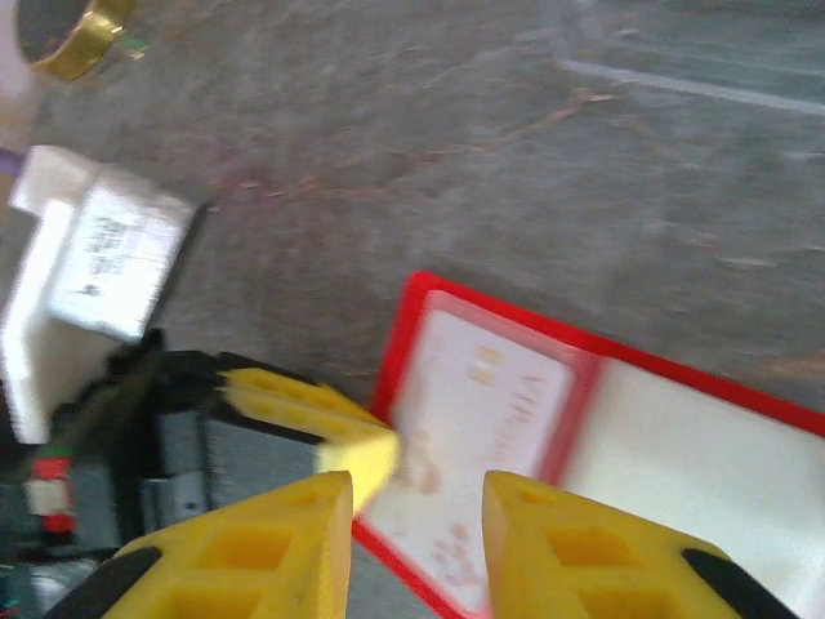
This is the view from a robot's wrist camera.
- If this image were spun half a turn, would the gripper appear right of the white labelled block near [97, 258]?
- No.
- If you widened the canvas to add room next to the whitish card near [484, 413] on the side away from the white labelled block near [97, 258], which edge would you extend, left or right?
- Right.
- Measuring in pixels up from the bottom edge of the photo, is the white labelled block near [97, 258] at a greater height than the whitish card near [484, 413]?
- Yes.
